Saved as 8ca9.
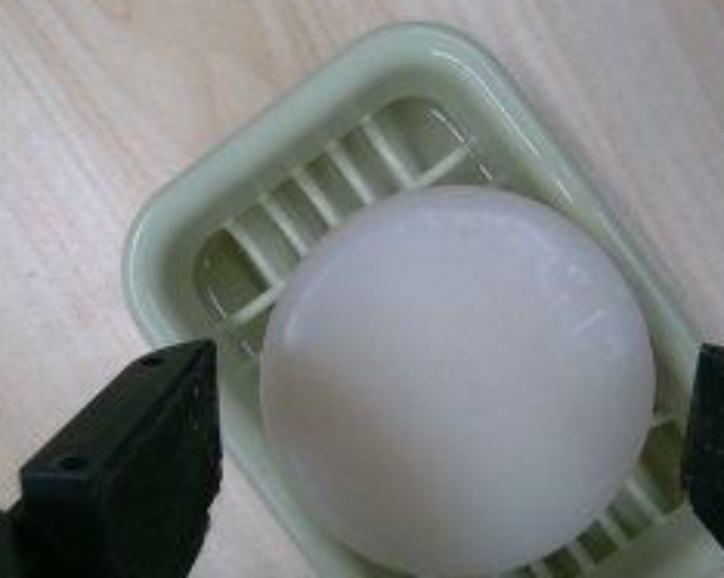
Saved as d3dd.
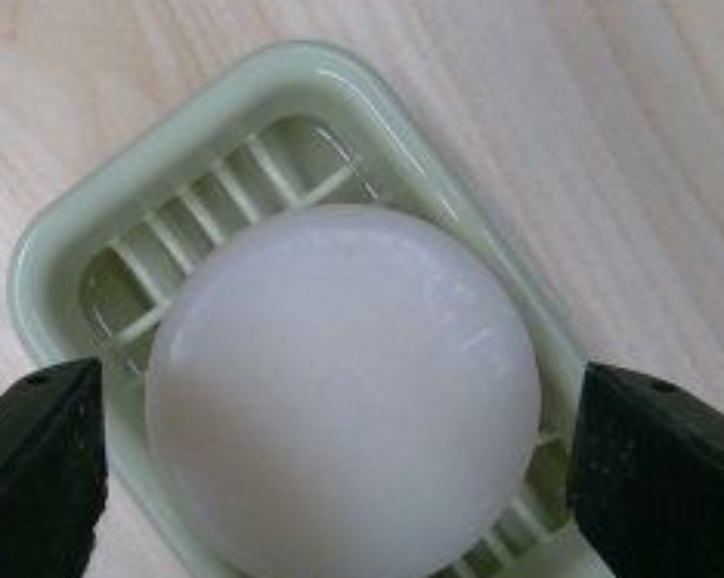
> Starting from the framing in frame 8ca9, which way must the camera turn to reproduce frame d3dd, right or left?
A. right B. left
A.
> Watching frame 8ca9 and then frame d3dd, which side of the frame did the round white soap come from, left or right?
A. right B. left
A.
